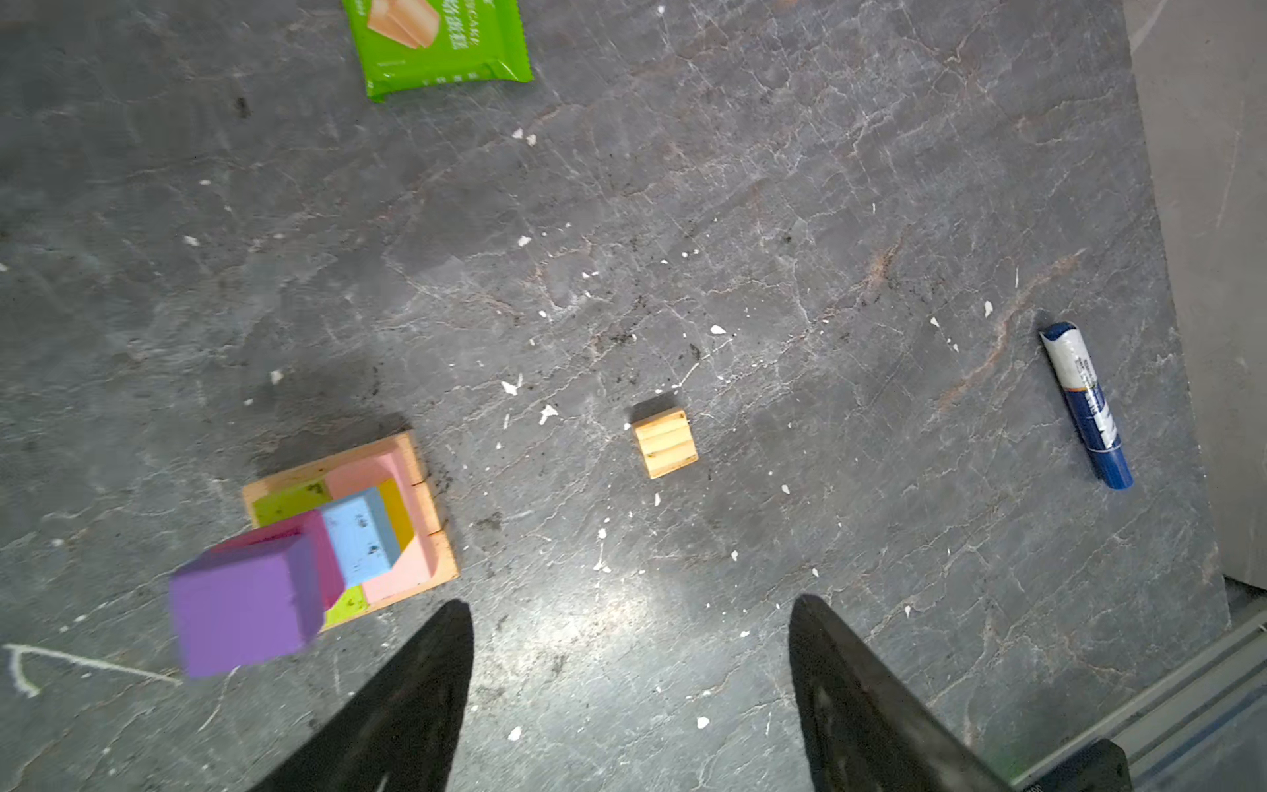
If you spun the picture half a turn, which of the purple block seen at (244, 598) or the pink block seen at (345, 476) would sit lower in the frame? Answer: The pink block
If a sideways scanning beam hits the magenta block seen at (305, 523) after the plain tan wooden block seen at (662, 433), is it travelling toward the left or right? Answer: Left
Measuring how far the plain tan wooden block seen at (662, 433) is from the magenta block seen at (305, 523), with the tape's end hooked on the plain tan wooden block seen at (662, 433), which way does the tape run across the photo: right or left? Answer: Left
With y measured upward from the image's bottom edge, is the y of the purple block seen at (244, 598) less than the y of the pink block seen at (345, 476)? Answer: Yes
